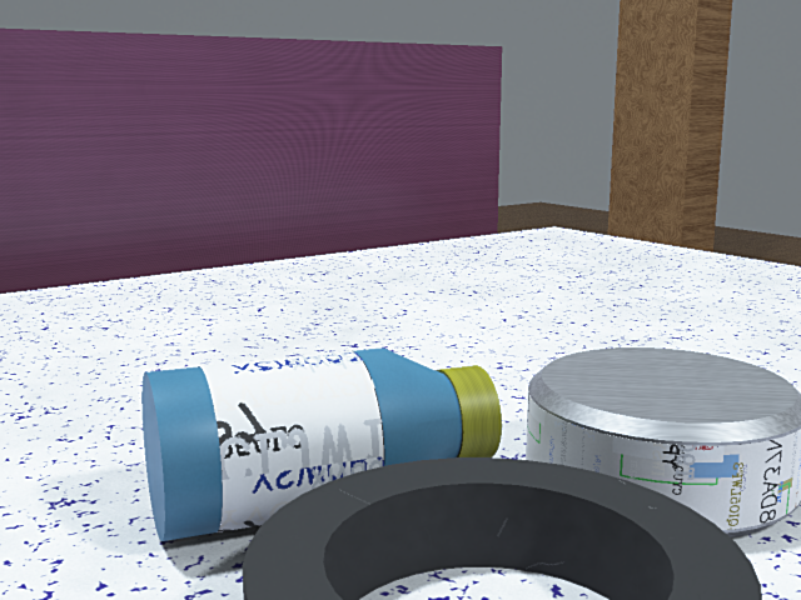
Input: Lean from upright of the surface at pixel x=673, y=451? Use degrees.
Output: 0
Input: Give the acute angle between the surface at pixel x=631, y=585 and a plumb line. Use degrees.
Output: 0
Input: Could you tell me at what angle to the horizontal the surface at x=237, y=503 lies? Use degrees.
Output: 70
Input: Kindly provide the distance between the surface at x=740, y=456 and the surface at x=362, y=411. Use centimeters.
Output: 10.4
